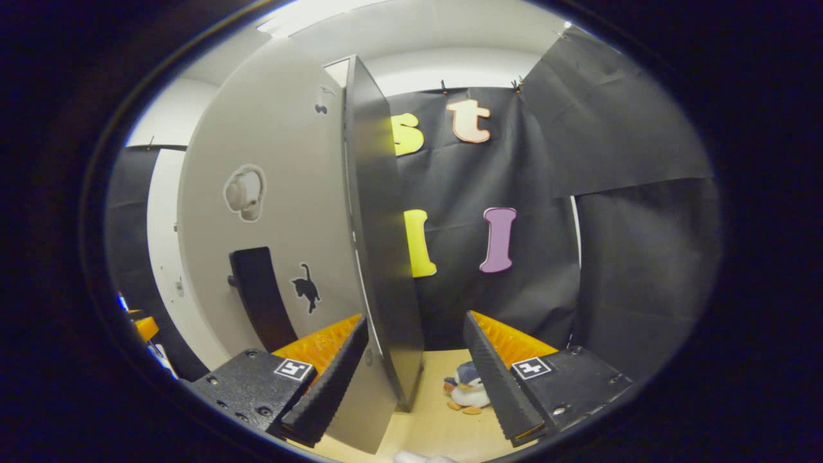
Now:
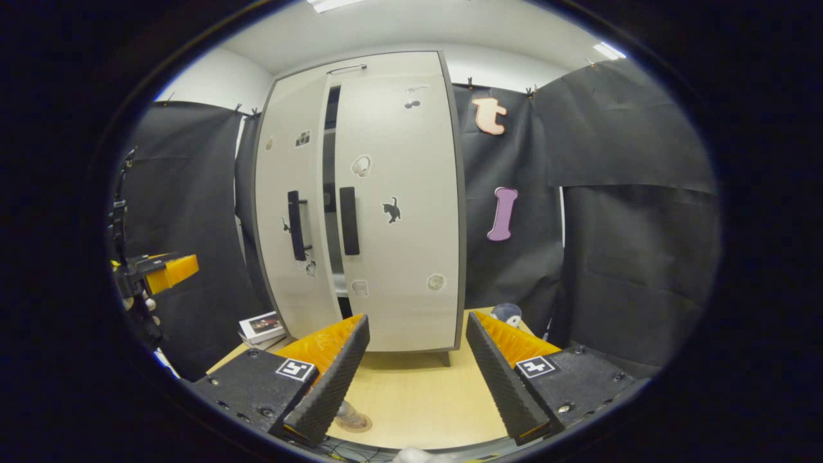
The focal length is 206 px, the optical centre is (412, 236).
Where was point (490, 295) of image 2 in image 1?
hidden
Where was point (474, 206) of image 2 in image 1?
[460, 235]
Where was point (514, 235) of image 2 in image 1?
[517, 262]
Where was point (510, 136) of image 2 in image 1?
[499, 142]
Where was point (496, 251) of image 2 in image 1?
[497, 282]
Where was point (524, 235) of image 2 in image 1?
[529, 261]
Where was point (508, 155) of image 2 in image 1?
[500, 165]
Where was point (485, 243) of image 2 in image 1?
[481, 275]
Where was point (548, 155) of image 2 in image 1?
[548, 158]
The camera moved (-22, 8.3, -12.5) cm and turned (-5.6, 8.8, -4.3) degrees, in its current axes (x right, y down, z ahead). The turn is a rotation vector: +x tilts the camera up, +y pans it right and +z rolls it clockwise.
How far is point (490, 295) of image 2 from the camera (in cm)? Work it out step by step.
In image 1: hidden, so can't triangulate
Depth by eye ≈ 102.8 cm
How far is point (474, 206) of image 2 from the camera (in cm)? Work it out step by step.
In image 1: (460, 235)
Lens distortion: small
Corrected for the turn = (460, 235) rotated by (5.6, -8.8, 4.3) degrees = (428, 217)
Shift in x = 428 − 474 = -46 px
Pixels from centre = 428 − 412 = 16 px
Depth = (focal length × move right − pixels from centre × move ahead) ÷ shift = (206 × (-22) − 16 × (-12.5)) ÷ (-46) = (-4532 − (-200)) ÷ (-46) = -4332 ÷ (-46) = 94.2 cm
